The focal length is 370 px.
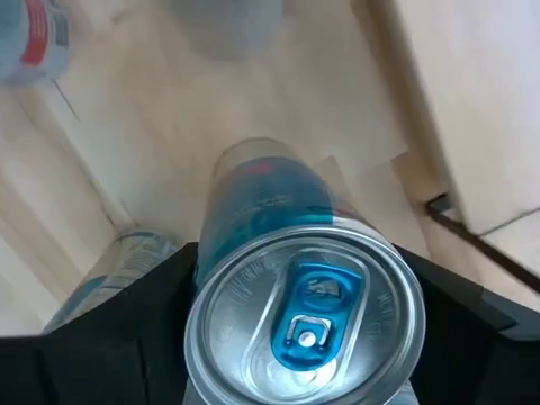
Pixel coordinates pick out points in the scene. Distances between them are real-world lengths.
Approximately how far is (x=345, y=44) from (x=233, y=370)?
0.188m

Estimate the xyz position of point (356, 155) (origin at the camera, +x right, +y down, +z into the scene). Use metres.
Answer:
(0.053, -0.029, 0.227)

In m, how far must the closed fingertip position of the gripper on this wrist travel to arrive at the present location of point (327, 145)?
0.129

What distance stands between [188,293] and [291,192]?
34 mm

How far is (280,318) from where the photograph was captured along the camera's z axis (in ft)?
0.240

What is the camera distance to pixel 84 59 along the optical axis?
0.197 meters

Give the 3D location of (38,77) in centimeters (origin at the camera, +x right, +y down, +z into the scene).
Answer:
(-11.6, -6.3, 17.9)

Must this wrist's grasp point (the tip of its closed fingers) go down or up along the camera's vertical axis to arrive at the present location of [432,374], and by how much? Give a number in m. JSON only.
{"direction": "down", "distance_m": 0.021}

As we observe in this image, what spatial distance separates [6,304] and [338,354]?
0.247m

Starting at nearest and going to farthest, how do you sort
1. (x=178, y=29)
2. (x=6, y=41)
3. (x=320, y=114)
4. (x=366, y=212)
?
(x=6, y=41), (x=178, y=29), (x=320, y=114), (x=366, y=212)

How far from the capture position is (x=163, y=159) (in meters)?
0.217

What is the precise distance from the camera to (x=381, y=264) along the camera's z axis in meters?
0.074

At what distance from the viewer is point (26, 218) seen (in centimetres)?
22.0

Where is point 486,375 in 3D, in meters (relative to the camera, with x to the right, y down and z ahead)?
(0.038, 0.031, 0.065)

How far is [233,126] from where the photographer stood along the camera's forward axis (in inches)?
8.46

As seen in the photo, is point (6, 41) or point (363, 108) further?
point (363, 108)

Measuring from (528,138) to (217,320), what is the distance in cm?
19.1

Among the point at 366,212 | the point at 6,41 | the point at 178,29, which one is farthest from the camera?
the point at 366,212

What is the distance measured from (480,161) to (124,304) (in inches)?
7.31

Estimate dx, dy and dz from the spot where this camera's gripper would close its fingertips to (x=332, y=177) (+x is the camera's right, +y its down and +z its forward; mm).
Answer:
(30, -34, 120)

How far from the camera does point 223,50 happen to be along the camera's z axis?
202mm

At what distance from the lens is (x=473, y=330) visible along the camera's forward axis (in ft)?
0.221

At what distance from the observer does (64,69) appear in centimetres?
19.5

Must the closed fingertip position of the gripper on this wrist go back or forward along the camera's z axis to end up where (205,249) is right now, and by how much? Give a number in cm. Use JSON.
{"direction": "back", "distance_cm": 2.5}

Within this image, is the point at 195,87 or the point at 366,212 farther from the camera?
the point at 366,212

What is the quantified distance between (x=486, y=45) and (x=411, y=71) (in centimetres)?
3.6

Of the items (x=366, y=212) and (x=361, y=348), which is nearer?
(x=361, y=348)
